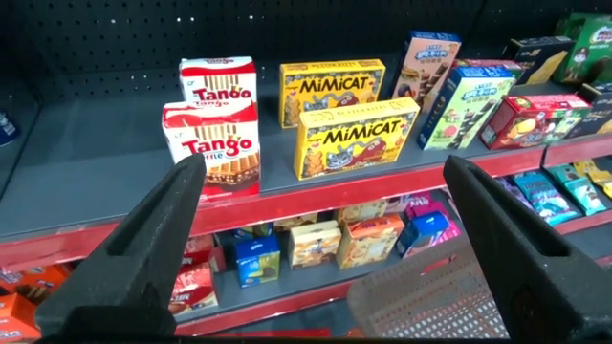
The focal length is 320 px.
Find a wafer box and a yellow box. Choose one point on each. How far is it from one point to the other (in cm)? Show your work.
Wafer box: pixel (476, 86), depth ≈ 45.8 cm
Yellow box: pixel (321, 85), depth ≈ 52.1 cm
Offset in the image plane ≈ 22.4 cm
Depth offset = 52.1 − 45.8 = 6.3 cm
Distance = √(offset in the image plane² + depth offset²) = √(22.4² + 6.3²) = 23.3 cm
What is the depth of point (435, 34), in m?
0.534
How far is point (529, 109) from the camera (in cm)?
51.3
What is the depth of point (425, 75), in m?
0.572
